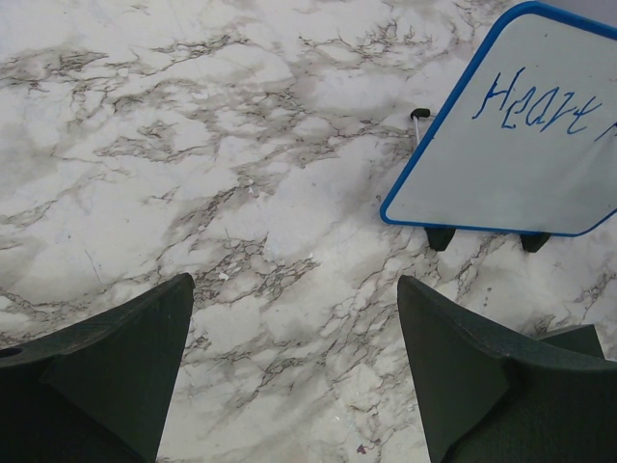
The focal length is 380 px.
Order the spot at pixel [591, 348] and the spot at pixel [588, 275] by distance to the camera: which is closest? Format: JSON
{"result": "spot at pixel [591, 348]"}
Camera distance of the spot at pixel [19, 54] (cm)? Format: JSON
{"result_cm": 32.2}
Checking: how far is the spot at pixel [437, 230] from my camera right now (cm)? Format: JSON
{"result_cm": 40.6}
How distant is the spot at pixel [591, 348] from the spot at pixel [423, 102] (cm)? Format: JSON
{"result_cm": 33.3}
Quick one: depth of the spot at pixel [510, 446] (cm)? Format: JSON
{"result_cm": 6.9}
